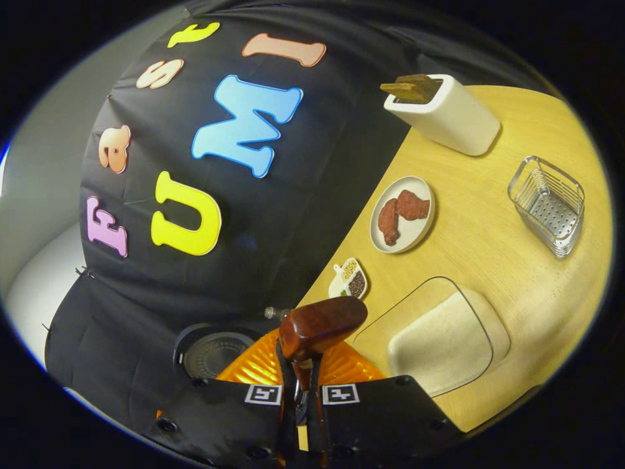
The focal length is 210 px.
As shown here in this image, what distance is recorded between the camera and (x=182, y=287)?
0.829 meters

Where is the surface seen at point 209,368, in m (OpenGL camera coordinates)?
(-0.233, -0.352, -0.343)

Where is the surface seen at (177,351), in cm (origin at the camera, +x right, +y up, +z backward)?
(-27.4, -27.4, -29.7)

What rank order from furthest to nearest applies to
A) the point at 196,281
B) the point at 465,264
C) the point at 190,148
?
the point at 196,281 → the point at 190,148 → the point at 465,264

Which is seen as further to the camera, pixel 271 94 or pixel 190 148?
pixel 190 148

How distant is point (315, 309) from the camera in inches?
3.15

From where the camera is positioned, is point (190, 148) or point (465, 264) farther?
point (190, 148)

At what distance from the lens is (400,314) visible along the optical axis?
0.374 meters

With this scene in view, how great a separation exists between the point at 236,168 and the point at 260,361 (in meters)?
0.695

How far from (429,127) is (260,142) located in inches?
20.36

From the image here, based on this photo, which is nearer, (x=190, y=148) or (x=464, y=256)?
(x=464, y=256)

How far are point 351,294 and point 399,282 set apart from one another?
0.552 ft

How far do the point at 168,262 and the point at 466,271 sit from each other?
3.403 ft

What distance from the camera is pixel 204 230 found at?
722 mm

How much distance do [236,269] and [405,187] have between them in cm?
70.9

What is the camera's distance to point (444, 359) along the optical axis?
221 millimetres

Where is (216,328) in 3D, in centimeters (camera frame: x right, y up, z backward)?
(-20.3, -22.9, -37.1)

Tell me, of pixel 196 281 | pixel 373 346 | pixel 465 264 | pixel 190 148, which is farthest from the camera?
pixel 196 281

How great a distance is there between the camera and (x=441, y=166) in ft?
1.340

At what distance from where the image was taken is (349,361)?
88 millimetres

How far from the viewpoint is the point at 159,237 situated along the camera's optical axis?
718mm

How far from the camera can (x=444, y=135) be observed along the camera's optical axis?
28.7cm

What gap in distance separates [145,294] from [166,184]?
72.0cm
